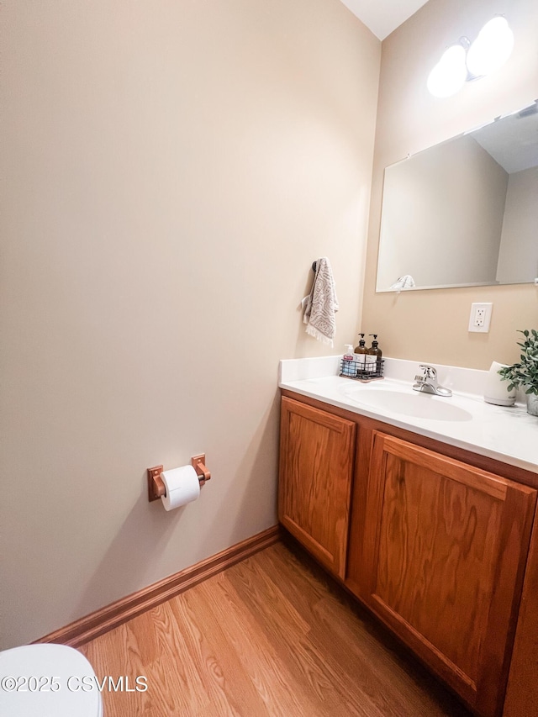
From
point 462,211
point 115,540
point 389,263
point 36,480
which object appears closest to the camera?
point 36,480

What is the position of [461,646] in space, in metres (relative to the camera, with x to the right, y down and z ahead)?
(0.52, 0.78, 0.77)

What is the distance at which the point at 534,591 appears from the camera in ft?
2.04

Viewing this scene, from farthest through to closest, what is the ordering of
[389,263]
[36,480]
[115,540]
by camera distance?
1. [389,263]
2. [115,540]
3. [36,480]

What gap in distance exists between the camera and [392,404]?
131cm

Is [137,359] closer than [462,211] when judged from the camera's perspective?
Yes

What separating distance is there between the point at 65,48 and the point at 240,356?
1.06m

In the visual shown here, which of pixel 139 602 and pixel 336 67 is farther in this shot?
pixel 336 67

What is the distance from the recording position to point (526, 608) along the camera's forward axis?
2.08 feet

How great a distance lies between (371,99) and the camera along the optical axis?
1.52 metres

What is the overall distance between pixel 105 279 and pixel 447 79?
1.64 metres

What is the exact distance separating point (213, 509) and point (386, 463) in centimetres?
78

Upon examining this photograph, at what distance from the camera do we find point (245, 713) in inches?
32.8

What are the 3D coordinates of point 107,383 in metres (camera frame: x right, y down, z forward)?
(-0.55, 0.08, 0.96)

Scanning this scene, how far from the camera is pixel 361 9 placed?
1356mm

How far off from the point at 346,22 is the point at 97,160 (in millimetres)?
1430

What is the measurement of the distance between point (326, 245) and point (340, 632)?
1.65 m

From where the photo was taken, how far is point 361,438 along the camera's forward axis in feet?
3.31

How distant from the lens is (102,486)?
99 centimetres

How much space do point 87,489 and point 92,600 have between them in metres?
0.42

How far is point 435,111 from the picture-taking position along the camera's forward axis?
1.31 meters

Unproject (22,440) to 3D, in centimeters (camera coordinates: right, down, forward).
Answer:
(-73, 24, 84)

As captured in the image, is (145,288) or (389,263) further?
(389,263)
